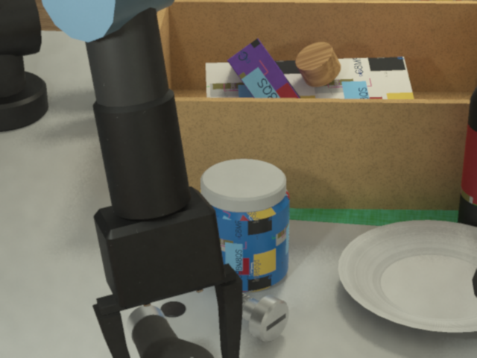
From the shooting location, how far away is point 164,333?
0.770 m

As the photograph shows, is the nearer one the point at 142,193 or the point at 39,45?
the point at 142,193

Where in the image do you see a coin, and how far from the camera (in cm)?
(173, 309), 95.5 cm

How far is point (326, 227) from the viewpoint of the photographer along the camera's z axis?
1079mm

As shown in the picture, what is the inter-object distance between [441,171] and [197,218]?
0.491 metres

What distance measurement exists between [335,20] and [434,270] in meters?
0.427

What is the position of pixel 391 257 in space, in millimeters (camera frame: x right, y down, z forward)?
(144, 74, 1018)

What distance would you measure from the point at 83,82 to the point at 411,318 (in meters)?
0.642

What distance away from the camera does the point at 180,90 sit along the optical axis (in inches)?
53.93

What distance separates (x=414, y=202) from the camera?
1.103 m

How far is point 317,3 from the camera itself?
1.310 metres

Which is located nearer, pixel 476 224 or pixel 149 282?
pixel 149 282

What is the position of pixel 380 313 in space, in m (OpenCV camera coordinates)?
(0.121, 0.114, 0.918)

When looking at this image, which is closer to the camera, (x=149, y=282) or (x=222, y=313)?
(x=149, y=282)

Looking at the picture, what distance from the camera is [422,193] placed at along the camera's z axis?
1098 millimetres

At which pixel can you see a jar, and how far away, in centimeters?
(250, 218), 93.8 centimeters

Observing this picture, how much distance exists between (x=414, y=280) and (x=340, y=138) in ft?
0.550

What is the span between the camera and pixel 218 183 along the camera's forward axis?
0.955 meters

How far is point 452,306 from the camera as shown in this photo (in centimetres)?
95.1
